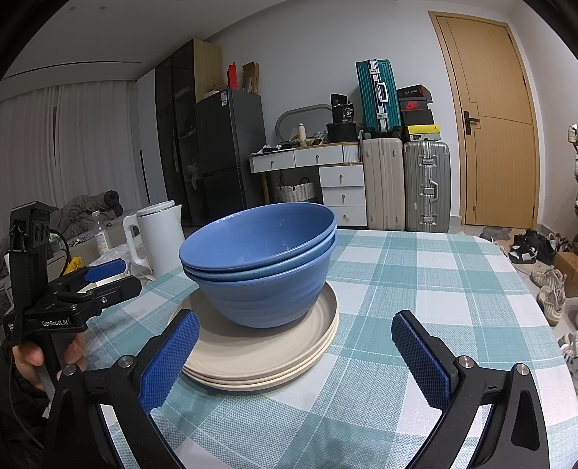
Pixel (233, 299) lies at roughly 20.6cm from the camera.
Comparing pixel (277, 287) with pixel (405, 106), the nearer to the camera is pixel (277, 287).
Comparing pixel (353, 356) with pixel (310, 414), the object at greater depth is pixel (353, 356).
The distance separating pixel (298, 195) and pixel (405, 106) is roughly 126.3cm.
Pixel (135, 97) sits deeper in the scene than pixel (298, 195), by 48.9cm.
